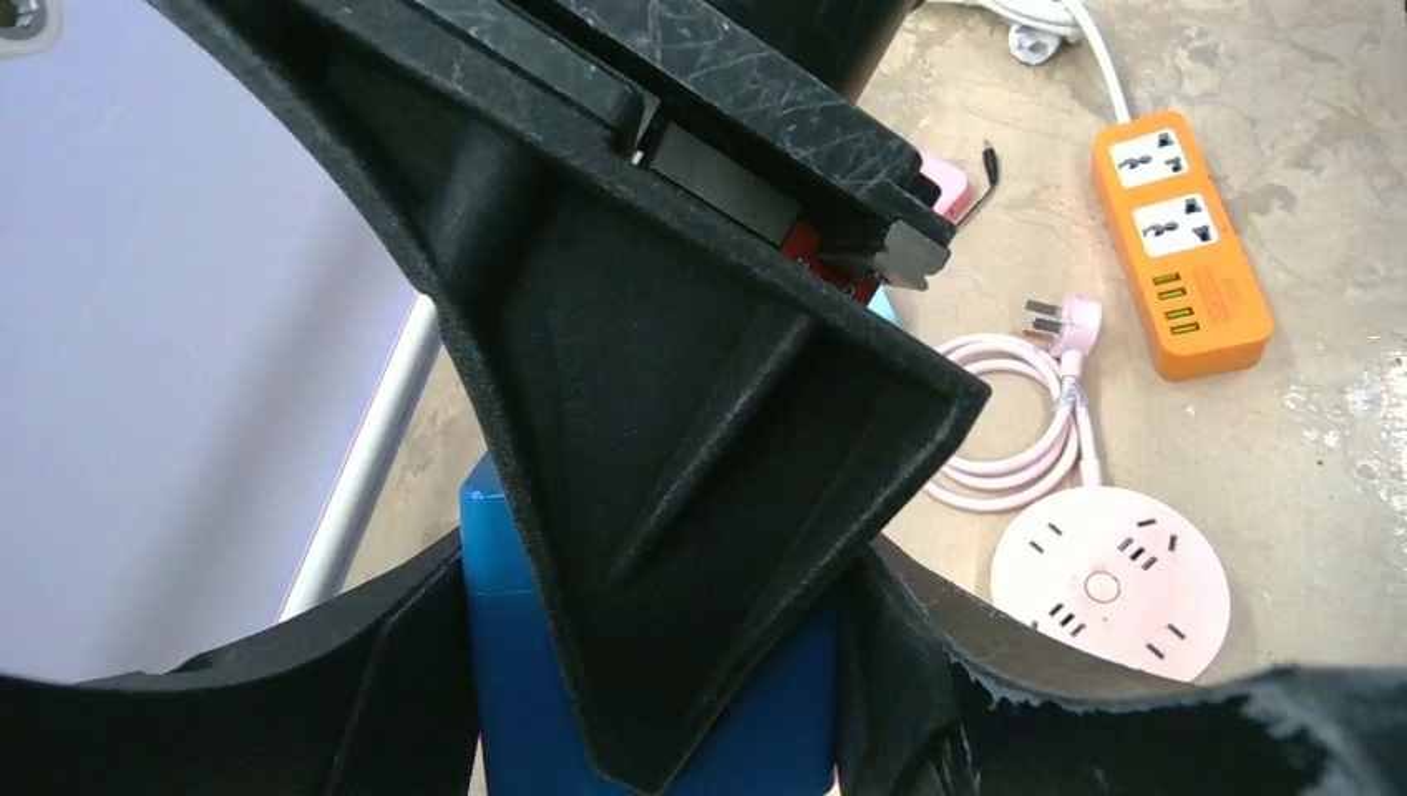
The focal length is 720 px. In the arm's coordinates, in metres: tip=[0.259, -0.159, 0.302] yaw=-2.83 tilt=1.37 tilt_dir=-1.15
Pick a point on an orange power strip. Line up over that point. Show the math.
Orange power strip: pixel (1203, 310)
Where the gripper would land: (958, 682)
Error right in the picture ~ 0.156 m
Error up in the picture ~ 0.165 m
Picture right, in the arm's axes = (cos(yaw), sin(yaw)) = (cos(-2.83), sin(-2.83)) = (-0.952, -0.307)
Picture up, in the arm's axes = (-sin(yaw), cos(yaw)) = (0.307, -0.952)
Move = error right * picture right + error up * picture up = 0.156 * (-0.952, -0.307) + 0.165 * (0.307, -0.952) = (-0.098, -0.205) m
Goal = tip + move = (0.259, -0.159) + (-0.098, -0.205) = (0.161, -0.364) m
Distance to move = sqrt((-0.098)**2 + (-0.205)**2) = 0.227 m
Lined up before moving (within 0.02 m)? 0.227 >= 0.02, so no
